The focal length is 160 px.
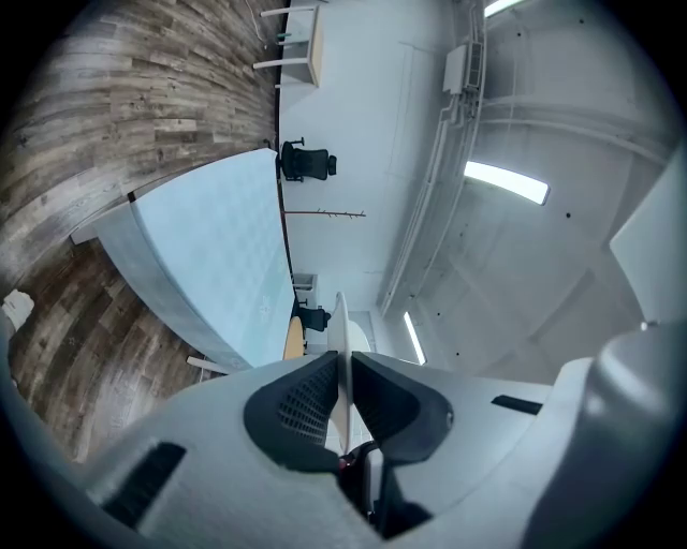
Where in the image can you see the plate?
(341, 353)

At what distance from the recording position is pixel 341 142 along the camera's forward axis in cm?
219.7

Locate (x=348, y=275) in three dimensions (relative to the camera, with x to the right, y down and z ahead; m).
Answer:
(0.116, 0.028, 4.003)

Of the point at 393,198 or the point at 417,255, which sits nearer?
the point at 393,198

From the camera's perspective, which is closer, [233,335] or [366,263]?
[233,335]

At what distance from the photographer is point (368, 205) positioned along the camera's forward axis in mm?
2941

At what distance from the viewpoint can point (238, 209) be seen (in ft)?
1.515

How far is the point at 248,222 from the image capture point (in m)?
0.537

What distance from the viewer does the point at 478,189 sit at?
209.2cm

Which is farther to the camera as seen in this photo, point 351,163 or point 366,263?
point 366,263

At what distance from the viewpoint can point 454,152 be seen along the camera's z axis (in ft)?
6.687

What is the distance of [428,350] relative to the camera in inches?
130.64

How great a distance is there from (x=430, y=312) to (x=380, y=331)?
137.4cm

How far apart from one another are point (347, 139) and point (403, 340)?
4.517 m

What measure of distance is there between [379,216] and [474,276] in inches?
82.33

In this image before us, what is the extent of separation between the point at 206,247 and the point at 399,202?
324.7cm

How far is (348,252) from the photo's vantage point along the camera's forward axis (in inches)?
141.28

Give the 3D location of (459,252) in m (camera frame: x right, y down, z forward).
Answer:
(2.229, -0.411, 2.712)
